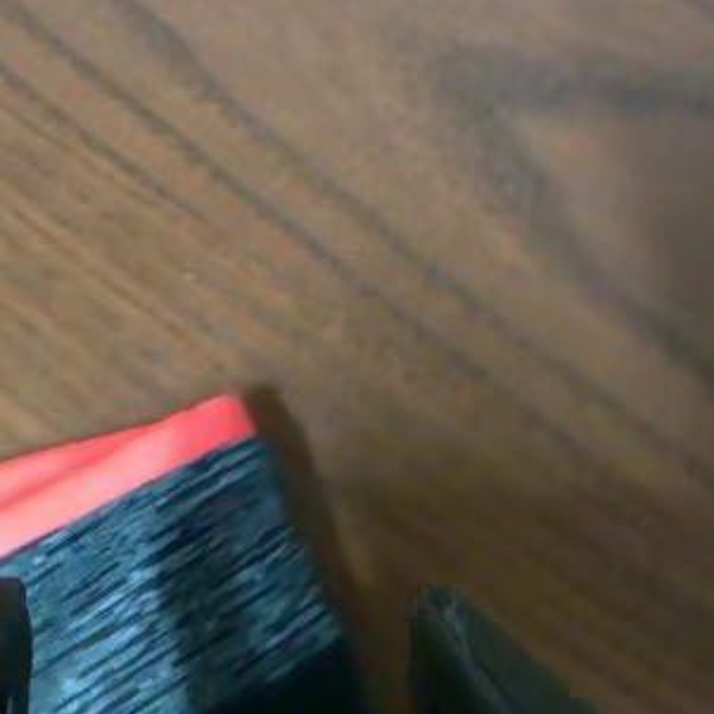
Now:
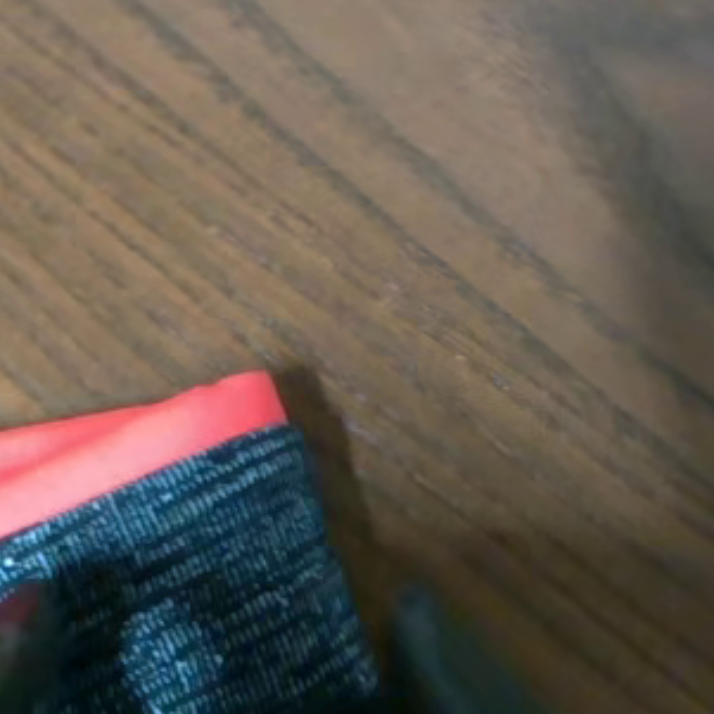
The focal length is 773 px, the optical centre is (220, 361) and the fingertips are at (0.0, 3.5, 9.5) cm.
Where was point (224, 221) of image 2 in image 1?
[198, 270]
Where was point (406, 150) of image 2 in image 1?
[346, 202]
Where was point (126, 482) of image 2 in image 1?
[128, 491]
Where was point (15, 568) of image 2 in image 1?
[44, 564]
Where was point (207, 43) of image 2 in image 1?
[176, 118]
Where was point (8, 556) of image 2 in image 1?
[38, 555]
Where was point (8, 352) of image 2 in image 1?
[25, 389]
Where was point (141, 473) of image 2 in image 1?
[139, 483]
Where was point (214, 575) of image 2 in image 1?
[203, 558]
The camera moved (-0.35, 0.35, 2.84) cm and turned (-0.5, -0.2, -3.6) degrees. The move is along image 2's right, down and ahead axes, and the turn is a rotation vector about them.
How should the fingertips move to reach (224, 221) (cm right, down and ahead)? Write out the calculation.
Match in image 1: (198, 270)
Lens distortion: small
Without the rotation = (198, 270) rotated by (0.5, 0.2, 3.6) degrees = (207, 262)
Shift in y = 262 - 221 = 41 px
Pixels from centre = 262 - 361 = -99 px
Depth = (focal length · move down - pixels from centre · move ahead) / shift = (773 · 0.35 - (-99) · 2.84) / 41 = (270.55 - (-281.16)) / 41 = 551.71 / 41 = 13.5 cm
Right of the camera = (x - centre x) · depth / focal length = (224 - 220) · 13.5 / 773 = 0.1 cm
Down from the camera = (y - centre y) · depth / focal length = (221 - 361) · 13.5 / 773 = -2.4 cm
From the fingertips = (right, down, depth) - fingertips = (0.1, -2.4, 13.5) - (0.0, 3.5, 9.5) = (0.1, -5.9, 4.0) cm
Is that point where the fingertips would close? no
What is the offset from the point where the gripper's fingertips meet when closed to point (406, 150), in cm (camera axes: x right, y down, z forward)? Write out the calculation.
Match in image 1: (346, 202)
Lens distortion: small
Without the rotation = (346, 202) rotated by (0.5, 0.2, 3.6) degrees = (359, 203)
Shift in y = 203 - 150 = 53 px
Pixels from centre = 203 - 361 = -158 px
Depth = (focal length · move down - pixels from centre · move ahead) / shift = (773 · 0.35 - (-158) · 2.84) / 53 = (270.55 - (-448.72)) / 53 = 719.27 / 53 = 13.6 cm
Right of the camera = (x - centre x) · depth / focal length = (406 - 220) · 13.6 / 773 = 3.3 cm
Down from the camera = (y - centre y) · depth / focal length = (150 - 361) · 13.6 / 773 = -3.7 cm
From the fingertips = (right, down, depth) - fingertips = (3.3, -3.7, 13.6) - (0.0, 3.5, 9.5) = (3.3, -7.2, 4.1) cm
Is that point where the fingertips would close? no
